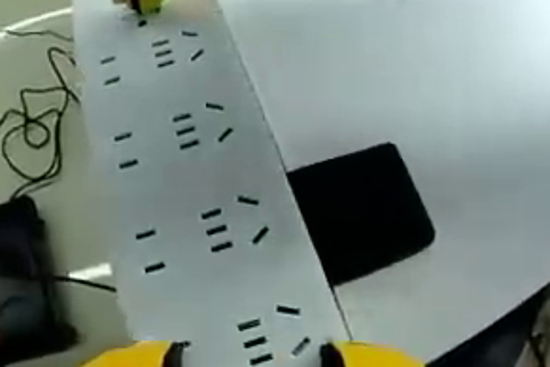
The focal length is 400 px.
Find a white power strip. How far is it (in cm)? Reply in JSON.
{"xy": [214, 262], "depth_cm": 13.7}
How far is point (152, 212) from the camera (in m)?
0.145
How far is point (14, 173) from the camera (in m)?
0.922
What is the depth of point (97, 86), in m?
0.167
